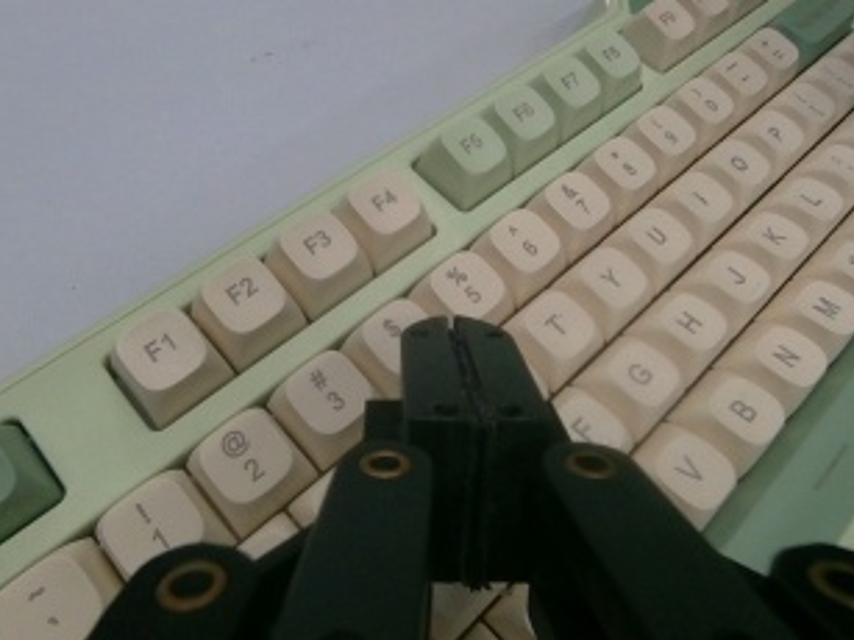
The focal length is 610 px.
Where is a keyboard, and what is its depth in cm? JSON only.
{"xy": [688, 204], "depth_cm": 14.9}
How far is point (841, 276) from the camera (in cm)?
14.2
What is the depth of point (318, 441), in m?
0.112
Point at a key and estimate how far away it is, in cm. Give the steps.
Location: (168, 363)
Edges: (136, 324), (194, 402)
Size in pixels = √((194 - 136)² + (402 - 324)²) = 97 px
Real size ≈ 1.8 cm
Depth = focal length · real size / size in pixels = 610 · 1.8 / 97 = 11.3 cm
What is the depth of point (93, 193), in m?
0.184
